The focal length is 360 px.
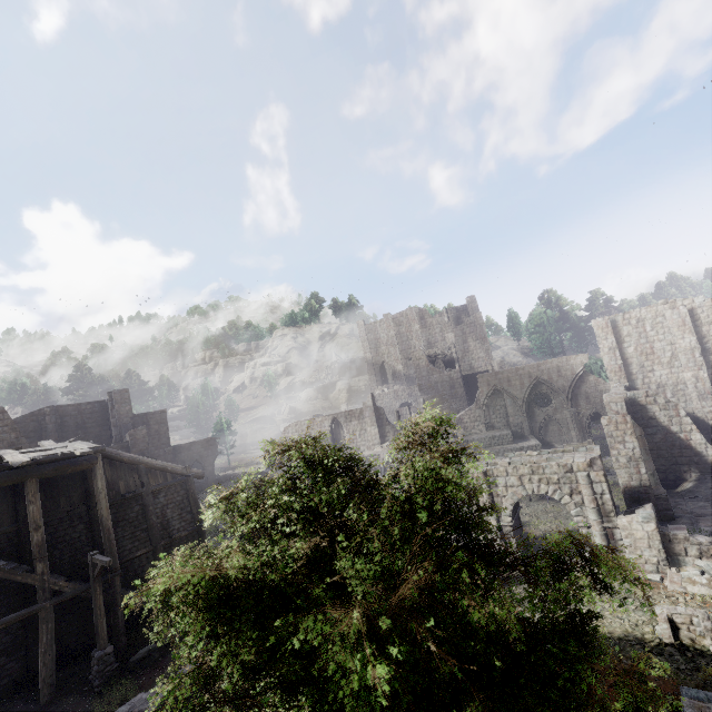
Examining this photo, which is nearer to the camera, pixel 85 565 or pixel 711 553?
pixel 711 553

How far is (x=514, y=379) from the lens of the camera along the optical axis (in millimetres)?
36031

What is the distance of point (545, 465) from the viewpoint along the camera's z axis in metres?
17.1

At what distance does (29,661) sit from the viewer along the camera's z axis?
14.3m

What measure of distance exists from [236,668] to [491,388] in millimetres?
35905

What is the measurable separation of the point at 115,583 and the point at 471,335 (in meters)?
52.5

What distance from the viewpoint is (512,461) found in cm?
1792

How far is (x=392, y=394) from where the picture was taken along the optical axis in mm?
56875

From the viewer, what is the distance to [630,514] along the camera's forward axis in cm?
1578

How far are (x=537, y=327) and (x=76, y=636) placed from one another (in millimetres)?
73060

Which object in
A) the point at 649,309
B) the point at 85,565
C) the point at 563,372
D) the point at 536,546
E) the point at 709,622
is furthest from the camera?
the point at 563,372

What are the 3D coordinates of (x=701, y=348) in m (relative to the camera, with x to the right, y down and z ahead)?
(27.35, -0.57, 28.19)

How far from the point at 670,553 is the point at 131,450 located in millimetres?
33825

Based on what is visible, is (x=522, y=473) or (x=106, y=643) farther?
(x=522, y=473)

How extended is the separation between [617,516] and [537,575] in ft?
45.3

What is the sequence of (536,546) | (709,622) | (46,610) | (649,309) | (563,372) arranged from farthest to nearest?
1. (563,372)
2. (649,309)
3. (536,546)
4. (46,610)
5. (709,622)

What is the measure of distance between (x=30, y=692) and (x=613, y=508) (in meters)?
24.6

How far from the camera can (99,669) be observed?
13.3 metres

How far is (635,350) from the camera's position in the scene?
101ft

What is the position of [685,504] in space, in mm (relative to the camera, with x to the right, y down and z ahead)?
(17880, 8050, 19297)

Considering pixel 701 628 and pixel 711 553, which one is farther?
pixel 711 553

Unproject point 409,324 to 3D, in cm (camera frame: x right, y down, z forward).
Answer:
(917, -539, 6050)

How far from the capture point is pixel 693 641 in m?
11.0
